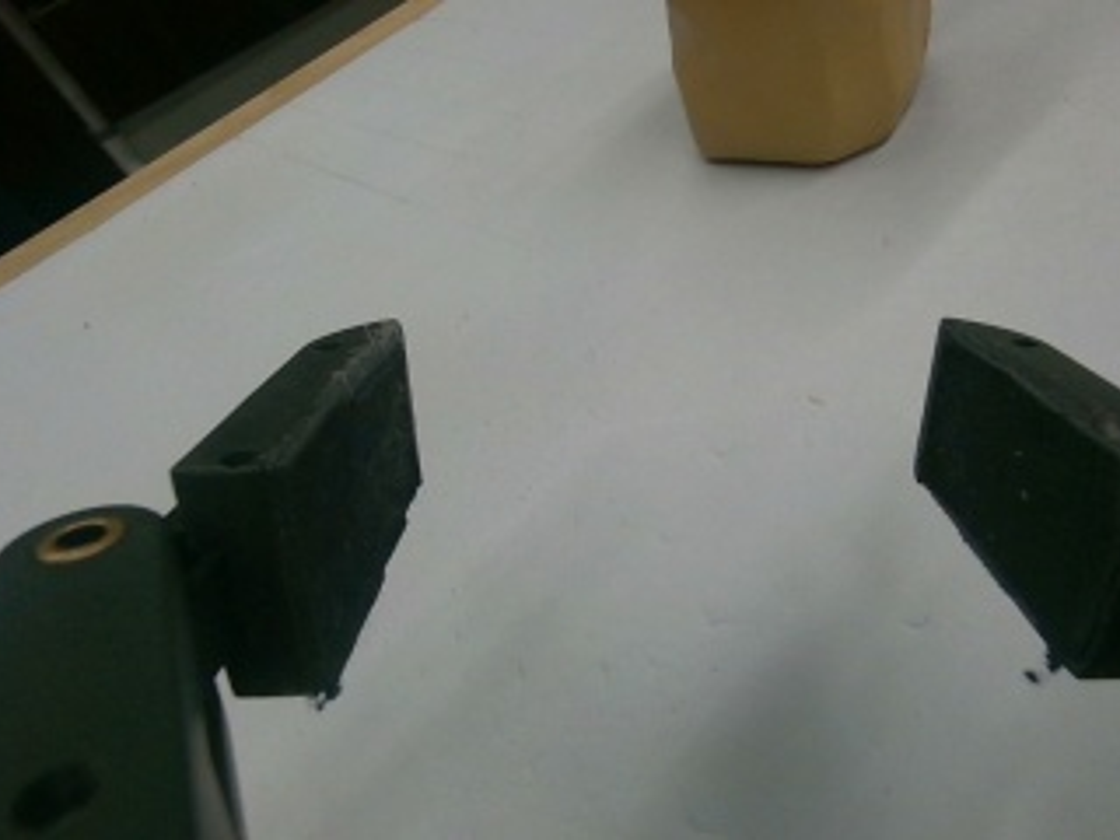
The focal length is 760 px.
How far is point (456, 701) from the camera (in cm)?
14.9
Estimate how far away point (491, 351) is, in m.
0.21
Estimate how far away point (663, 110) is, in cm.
27.9
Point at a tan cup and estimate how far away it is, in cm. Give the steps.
Position in the image: (796, 68)
Opposite edges: (680, 82), (915, 82)
Size in the image = 915 − 680 = 235 px
Real size ≈ 6.8 cm
Distance = focal length × real size / size in the image = 760 × 6.8 / 235 = 22.0 cm
